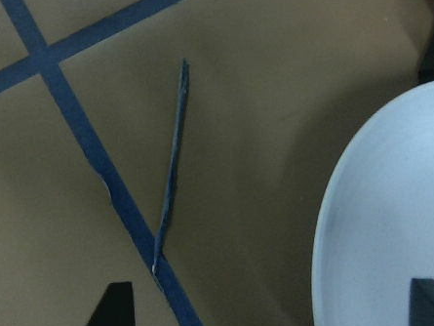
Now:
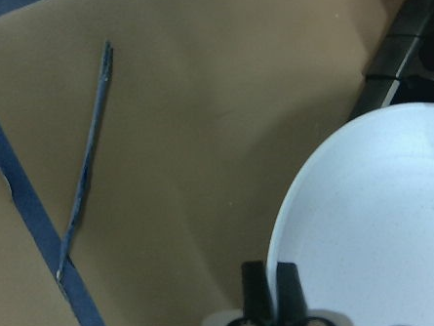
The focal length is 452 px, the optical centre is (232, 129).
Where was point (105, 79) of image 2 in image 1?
[184, 91]
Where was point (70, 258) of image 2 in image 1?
[163, 253]
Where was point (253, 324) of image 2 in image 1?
on the gripper
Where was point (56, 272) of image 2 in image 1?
[151, 267]
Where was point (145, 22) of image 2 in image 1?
[215, 40]
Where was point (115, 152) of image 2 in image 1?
[196, 156]
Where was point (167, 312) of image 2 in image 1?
[252, 301]
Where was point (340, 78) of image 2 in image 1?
[395, 76]
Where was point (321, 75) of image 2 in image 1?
[376, 75]
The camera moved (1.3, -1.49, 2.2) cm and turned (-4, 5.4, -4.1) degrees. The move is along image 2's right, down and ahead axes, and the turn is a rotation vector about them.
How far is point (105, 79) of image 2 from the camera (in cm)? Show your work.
In image 1: (184, 91)
Lens distortion: small
Without the rotation = (184, 91) rotated by (4, -5.4, 4.1) degrees = (144, 53)
Disparity in x = 144 − 105 = 39 px
Pixels from centre = 144 − 232 = -88 px
Depth = (focal length × move right − pixels from centre × move ahead) ÷ disparity = (452 × 1.3 − (-88) × 2.2) ÷ 39 = (587.6 − (-193.6)) ÷ 39 = 781.2 ÷ 39 = 20.0 cm
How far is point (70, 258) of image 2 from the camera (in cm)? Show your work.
In image 1: (163, 253)
Lens distortion: small
Without the rotation = (163, 253) rotated by (4, -5.4, 4.1) degrees = (112, 215)
Disparity in y = 215 − 258 = -43 px
Pixels from centre = 215 − 129 = 86 px
Depth = (focal length × move down − pixels from centre × move ahead) ÷ disparity = (452 × (-1.49) − 86 × 2.2) ÷ (-43) = (-673.48 − 189.2) ÷ (-43) = -862.68 ÷ (-43) = 20.1 cm
